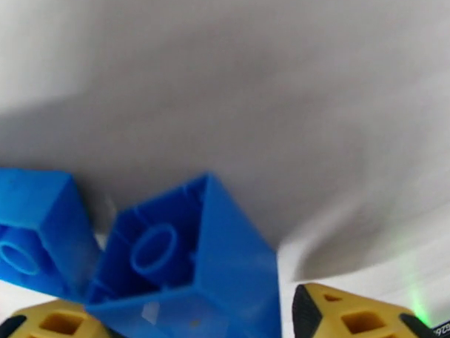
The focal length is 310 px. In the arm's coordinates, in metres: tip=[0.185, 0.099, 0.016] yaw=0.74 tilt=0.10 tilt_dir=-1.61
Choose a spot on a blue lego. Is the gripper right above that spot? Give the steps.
Blue lego: pixel (183, 314)
Where the gripper would land: (225, 281)
Gap right in the picture: about -0.007 m
Gap up in the picture: about 0.034 m (measured parallel to the ground, though from here the point appears below the landing spot)
Picture right, in the arm's axes = (cos(yaw), sin(yaw)) = (cos(0.74), sin(0.74)) = (0.738, 0.674)
Picture up, in the arm's axes = (-sin(yaw), cos(yaw)) = (-0.674, 0.738)
Move = gap right * picture right + gap up * picture up = -0.007 * (0.738, 0.674) + 0.034 * (-0.674, 0.738) = (-0.028, 0.020) m
New position = tip + move = (0.185, 0.099) + (-0.028, 0.020) = (0.157, 0.119) m
Distance to move = sqrt((-0.028)^2 + 0.020^2) = 0.034 m
Lined up (within 0.02 m)? 0.034 >= 0.02, so no
